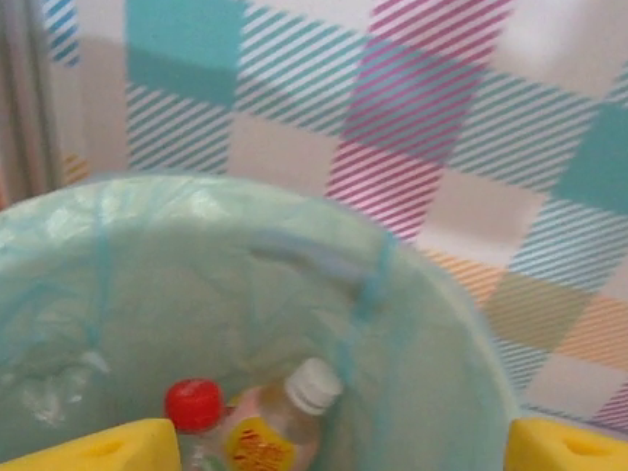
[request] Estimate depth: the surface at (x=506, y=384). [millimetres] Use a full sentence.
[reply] Looking through the camera, the surface at (x=506, y=384) is about 247mm away.
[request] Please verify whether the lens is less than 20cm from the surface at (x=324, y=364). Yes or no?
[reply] no
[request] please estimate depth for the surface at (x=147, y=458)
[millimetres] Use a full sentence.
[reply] The range from the camera to the surface at (x=147, y=458) is 81mm.
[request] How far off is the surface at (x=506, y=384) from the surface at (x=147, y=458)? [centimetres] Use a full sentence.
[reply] A string stretched from the surface at (x=147, y=458) to the surface at (x=506, y=384) would measure 20.1cm.
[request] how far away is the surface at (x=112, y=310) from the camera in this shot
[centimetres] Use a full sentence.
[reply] Along the camera's viewing axis, the surface at (x=112, y=310) is 33.2cm out.
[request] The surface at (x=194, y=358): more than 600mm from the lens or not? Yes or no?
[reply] no
